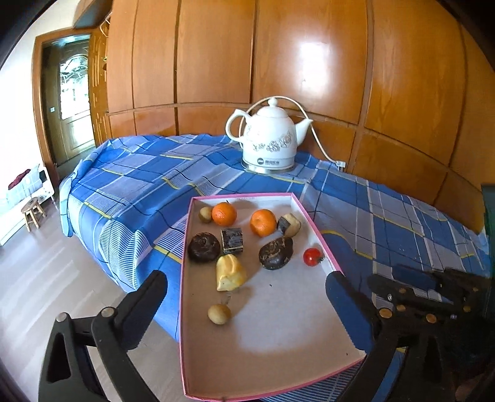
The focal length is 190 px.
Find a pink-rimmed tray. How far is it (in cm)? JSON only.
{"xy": [284, 339], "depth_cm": 16.8}
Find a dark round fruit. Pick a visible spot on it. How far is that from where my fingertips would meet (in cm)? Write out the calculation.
Where the fingertips would meet: at (245, 265), depth ≈ 13.1 cm
Dark round fruit: at (203, 249), depth ≈ 23.9 cm
Ahead = object depth − fingertip depth = 23.9 − 13.1 = 10.8 cm
Right of the fingertips ≈ -5.4 cm
Down from the fingertips ≈ 0.8 cm
Total distance = √(ahead² + right² + down²) = √(10.8² + (-5.4)² + 0.8²) = 12.1 cm
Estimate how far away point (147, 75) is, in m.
0.685
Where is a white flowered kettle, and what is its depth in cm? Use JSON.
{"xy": [270, 140], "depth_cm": 43.7}
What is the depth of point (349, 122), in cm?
48.7
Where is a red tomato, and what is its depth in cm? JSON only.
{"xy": [312, 257], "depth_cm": 23.8}
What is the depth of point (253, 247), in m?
0.276
